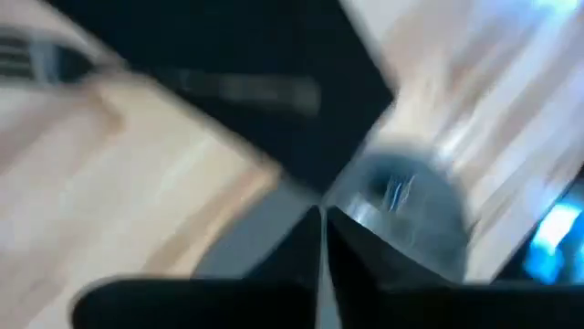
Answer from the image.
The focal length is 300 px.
From where the picture was taken, the point at x=426, y=203 is about 31.9 cm away.
The z-distance from the camera to the point at x=492, y=73 is 30.1 cm.
The estimated distance from the point at x=276, y=66 to the point at x=492, y=73 is 24.2 cm.
The camera is separated from the point at x=322, y=21 by 20.0 cm.
The distance from the camera to the point at x=276, y=66 is 19.6 cm.
